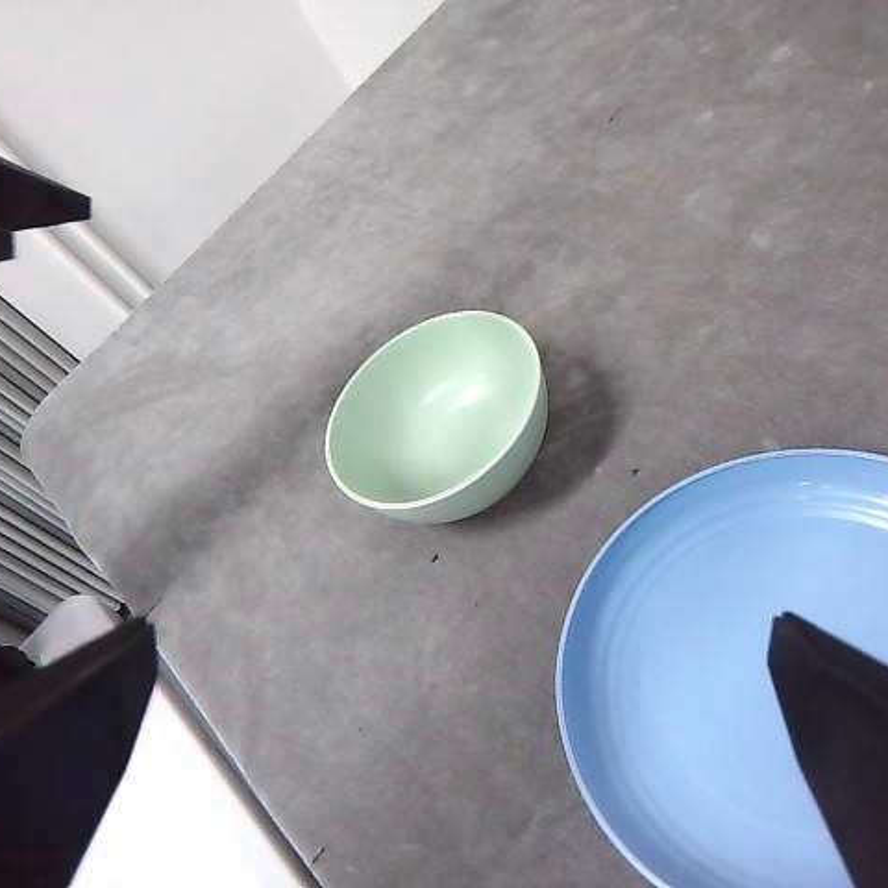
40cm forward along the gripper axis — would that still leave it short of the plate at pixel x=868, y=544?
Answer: No
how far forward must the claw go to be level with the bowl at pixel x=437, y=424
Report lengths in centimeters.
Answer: 39.8
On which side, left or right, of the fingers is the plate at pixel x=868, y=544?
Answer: right
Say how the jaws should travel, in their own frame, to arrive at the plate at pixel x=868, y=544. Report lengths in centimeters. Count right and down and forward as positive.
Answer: (17.7, 10.3, 22.1)
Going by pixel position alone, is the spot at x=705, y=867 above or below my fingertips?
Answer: Below
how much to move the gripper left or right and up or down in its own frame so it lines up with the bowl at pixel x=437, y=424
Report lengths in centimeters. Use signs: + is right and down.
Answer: (-1.6, 11.1)
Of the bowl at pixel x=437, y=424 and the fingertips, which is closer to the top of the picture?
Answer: The bowl at pixel x=437, y=424
